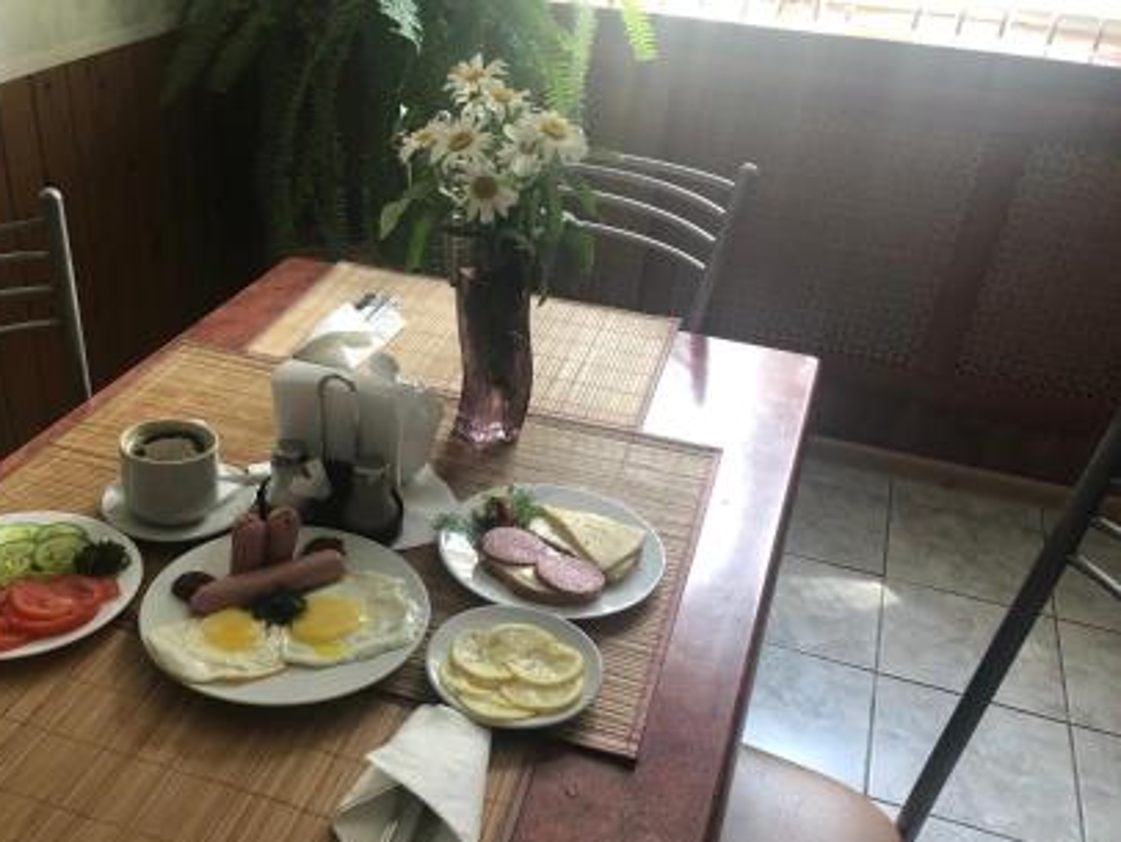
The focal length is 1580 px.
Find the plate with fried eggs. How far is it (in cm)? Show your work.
Position in the image: (299, 647)
Opposite edges: (144, 647), (429, 614)
Span in the image = sqrt((429 - 144)^2 + (647 - 614)^2) = 287 px
Physical span ≈ 23.2 cm
Depth = focal length * physical span / span in the image = 1580 * 23.2 / 287 = 127.7 cm
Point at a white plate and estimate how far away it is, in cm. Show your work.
Position in the image: (291, 674)
Opposite edges: (139, 622), (423, 630)
Span in the image = sqrt((423 - 139)^2 + (630 - 622)^2) = 284 px
Physical span ≈ 22.5 cm
Depth = focal length * physical span / span in the image = 1580 * 22.5 / 284 = 125.2 cm
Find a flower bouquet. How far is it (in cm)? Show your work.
Position in the image: (492, 227)
Opposite edges: (490, 62), (495, 440)
Span in the image = sqrt((495 - 490)^2 + (440 - 62)^2) = 378 px
Physical span ≈ 34.6 cm
Depth = focal length * physical span / span in the image = 1580 * 34.6 / 378 = 144.6 cm
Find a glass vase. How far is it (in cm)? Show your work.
Position in the image: (492, 338)
Opposite edges: (484, 236), (495, 443)
Span in the image = sqrt((495 - 484)^2 + (443 - 236)^2) = 207 px
Physical span ≈ 19.9 cm
Depth = focal length * physical span / span in the image = 1580 * 19.9 / 207 = 151.9 cm
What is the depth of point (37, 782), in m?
1.174
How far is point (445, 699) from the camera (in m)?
1.246
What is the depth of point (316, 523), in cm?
143.3
